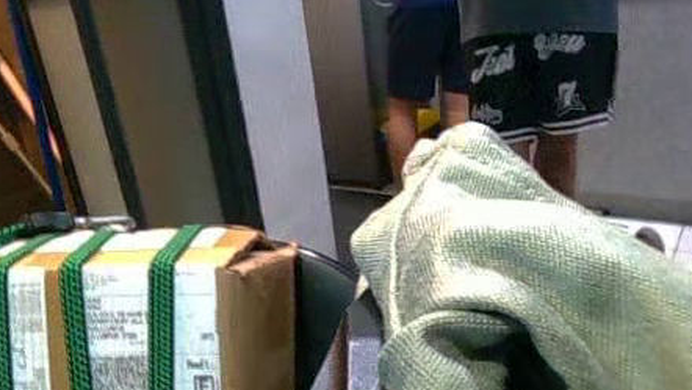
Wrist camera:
The estimated width of the dark garment at 547,83 is 17 centimetres.
Physically, the dark garment at 547,83 is about 24 centimetres in length.
